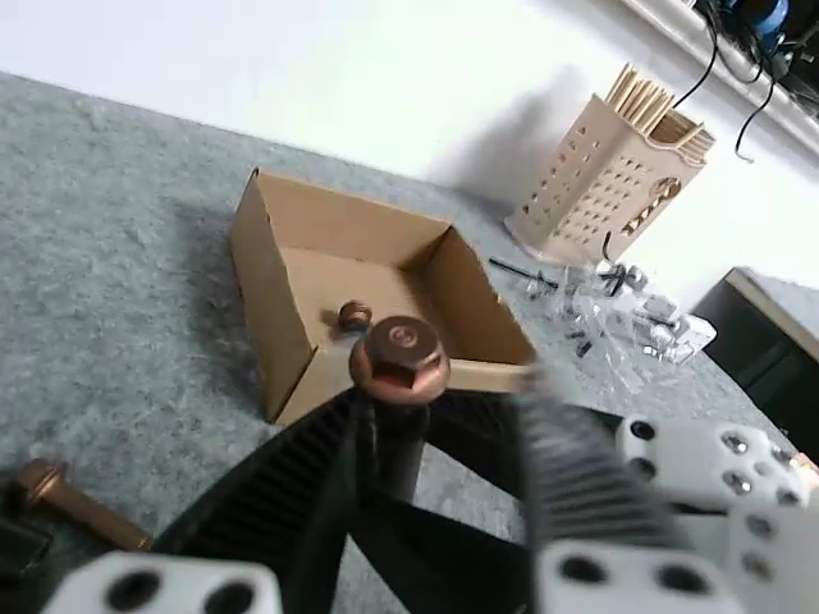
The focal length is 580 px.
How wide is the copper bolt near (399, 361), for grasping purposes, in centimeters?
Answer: About 2.1 centimeters.
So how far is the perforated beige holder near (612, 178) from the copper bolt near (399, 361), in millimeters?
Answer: It's about 515 millimeters.
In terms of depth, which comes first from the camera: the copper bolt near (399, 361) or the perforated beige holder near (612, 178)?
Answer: That would be the copper bolt.
